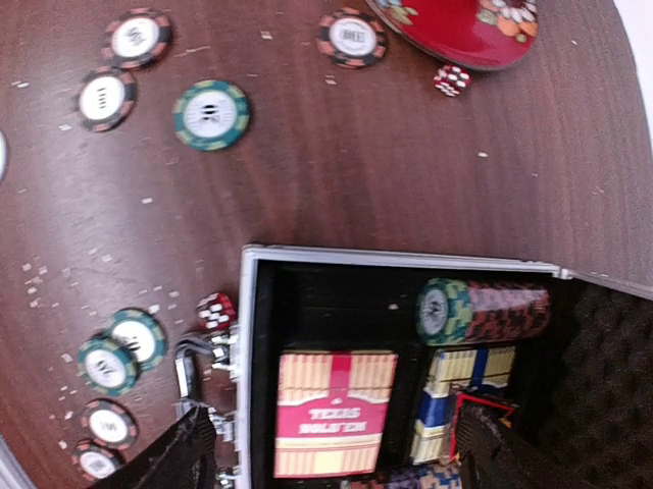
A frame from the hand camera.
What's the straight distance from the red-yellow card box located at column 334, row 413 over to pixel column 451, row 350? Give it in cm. About 8.1 centimetres, straight-line.
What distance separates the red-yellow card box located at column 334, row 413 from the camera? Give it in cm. The camera is 18.4 centimetres from the red-yellow card box located at column 334, row 413.
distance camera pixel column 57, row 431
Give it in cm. Its depth is about 16.7 centimetres.
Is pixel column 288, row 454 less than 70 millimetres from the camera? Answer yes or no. no
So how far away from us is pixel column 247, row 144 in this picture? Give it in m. 0.182 metres from the camera.
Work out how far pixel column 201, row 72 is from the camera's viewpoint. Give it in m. That's 0.170 metres.
